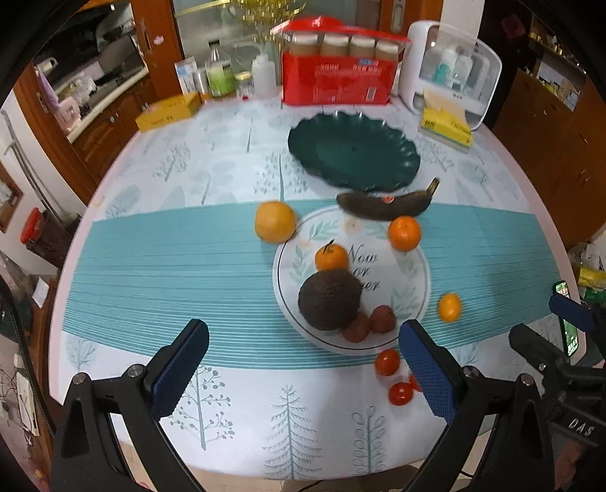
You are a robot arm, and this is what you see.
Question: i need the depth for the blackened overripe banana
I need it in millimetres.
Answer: 289 mm.

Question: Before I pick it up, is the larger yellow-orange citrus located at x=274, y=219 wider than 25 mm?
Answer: Yes.

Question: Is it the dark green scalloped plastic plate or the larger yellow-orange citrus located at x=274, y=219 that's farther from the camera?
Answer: The dark green scalloped plastic plate.

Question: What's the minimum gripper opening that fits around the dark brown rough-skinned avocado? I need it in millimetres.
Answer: 60 mm.

